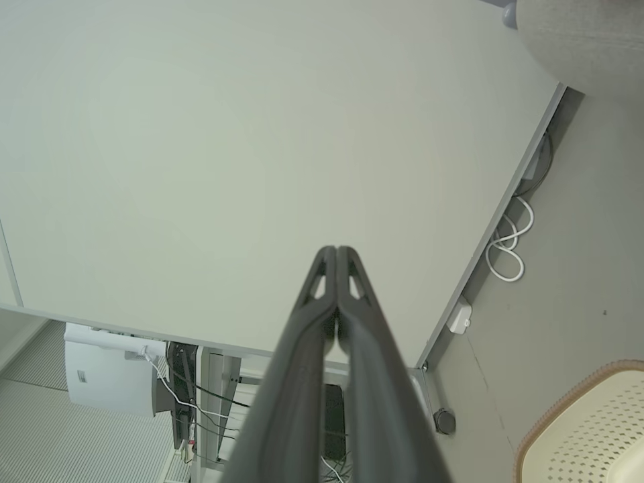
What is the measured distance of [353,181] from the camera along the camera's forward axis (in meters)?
0.727

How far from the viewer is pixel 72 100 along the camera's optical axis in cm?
65.1

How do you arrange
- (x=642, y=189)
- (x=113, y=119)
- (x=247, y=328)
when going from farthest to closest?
(x=247, y=328) → (x=113, y=119) → (x=642, y=189)

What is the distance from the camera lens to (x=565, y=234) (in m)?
0.630

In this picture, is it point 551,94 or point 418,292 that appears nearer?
point 551,94

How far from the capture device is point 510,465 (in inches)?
25.74

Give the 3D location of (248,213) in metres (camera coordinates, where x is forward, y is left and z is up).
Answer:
(0.773, 0.171, 0.064)

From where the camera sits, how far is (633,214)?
1.630 ft

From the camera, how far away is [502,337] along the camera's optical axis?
0.762m

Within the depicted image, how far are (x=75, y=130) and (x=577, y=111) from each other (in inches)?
41.32

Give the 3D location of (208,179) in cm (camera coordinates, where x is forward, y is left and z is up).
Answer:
(73.4, 25.0, 13.6)

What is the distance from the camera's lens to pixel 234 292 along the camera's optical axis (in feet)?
2.934

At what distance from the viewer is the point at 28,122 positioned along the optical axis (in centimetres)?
67.2

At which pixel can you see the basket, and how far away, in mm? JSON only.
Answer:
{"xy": [624, 422], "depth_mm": 392}

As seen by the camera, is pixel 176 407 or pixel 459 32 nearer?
pixel 459 32

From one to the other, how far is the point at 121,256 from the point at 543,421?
92.7cm

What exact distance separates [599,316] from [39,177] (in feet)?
3.783

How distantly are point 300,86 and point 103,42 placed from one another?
0.365 metres
